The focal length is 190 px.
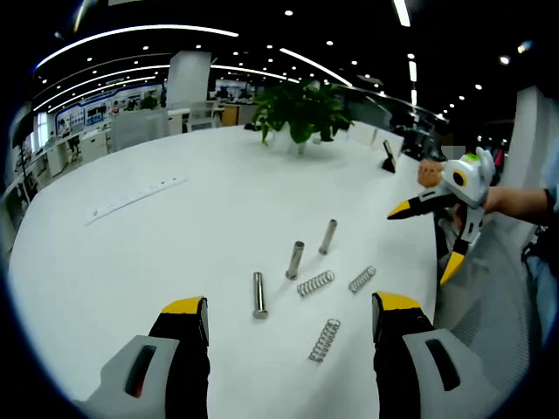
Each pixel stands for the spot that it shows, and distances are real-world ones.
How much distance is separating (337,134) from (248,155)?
3.389ft

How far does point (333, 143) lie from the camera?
3.346 feet

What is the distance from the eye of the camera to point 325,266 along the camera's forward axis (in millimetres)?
260

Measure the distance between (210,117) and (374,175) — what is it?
9.289 feet

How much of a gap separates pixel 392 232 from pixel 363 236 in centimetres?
8.6

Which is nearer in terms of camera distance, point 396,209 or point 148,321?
point 148,321

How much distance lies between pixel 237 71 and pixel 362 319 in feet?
21.753

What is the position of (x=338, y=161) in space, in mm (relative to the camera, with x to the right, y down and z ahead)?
(212, -208, 728)

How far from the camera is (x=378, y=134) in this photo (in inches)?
48.04

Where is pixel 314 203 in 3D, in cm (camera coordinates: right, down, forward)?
(5.9, -1.7, 40.5)

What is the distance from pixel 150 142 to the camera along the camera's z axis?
0.689 meters

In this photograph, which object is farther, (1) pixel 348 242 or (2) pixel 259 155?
(2) pixel 259 155

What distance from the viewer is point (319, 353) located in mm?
152

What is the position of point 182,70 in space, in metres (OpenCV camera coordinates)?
(-2.601, -3.495, 3.027)

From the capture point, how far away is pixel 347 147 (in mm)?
1029

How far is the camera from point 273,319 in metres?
0.183

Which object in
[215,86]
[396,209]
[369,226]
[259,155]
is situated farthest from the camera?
[215,86]

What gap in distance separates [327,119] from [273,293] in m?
0.582

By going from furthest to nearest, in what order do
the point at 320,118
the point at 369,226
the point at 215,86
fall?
the point at 215,86 > the point at 320,118 > the point at 369,226

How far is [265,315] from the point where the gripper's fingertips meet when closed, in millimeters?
95

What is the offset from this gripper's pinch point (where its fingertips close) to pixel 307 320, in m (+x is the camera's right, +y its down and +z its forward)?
(0.020, 0.067, 0.071)

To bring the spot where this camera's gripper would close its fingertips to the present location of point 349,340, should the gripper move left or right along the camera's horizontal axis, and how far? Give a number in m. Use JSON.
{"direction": "right", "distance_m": 0.068}

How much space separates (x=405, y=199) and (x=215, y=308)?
1.979 ft

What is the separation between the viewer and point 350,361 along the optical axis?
0.143 metres

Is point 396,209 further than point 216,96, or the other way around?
point 216,96

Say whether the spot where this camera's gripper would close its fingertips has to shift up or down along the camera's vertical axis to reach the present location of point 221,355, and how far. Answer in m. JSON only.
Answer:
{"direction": "down", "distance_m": 0.086}

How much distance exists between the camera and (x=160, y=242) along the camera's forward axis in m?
0.241
